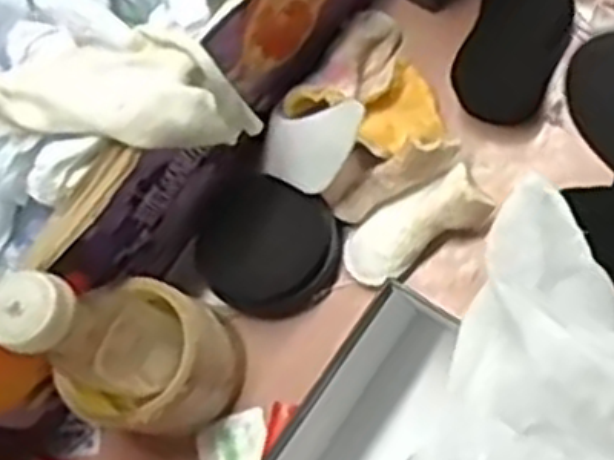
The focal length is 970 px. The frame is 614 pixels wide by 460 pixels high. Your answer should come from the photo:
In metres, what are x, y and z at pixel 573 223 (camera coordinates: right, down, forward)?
(0.155, -0.004, 0.556)

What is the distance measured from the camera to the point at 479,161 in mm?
688

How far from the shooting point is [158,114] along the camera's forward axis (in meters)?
0.596

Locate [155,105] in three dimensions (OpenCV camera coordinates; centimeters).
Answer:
(-8.0, -7.2, 59.8)

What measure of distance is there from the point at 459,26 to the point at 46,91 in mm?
287

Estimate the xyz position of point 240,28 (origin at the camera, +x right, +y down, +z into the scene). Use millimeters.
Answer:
(-37, -127, 643)

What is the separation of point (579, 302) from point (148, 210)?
0.285 m

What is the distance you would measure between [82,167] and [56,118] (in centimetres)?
3.1

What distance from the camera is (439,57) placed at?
73.6 cm

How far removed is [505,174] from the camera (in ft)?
2.222

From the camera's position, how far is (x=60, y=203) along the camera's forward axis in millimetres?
613

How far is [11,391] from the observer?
0.648 meters

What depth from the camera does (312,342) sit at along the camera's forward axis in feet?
2.250

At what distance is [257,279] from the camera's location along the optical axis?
69.8 cm

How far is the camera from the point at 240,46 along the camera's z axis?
25.63 inches
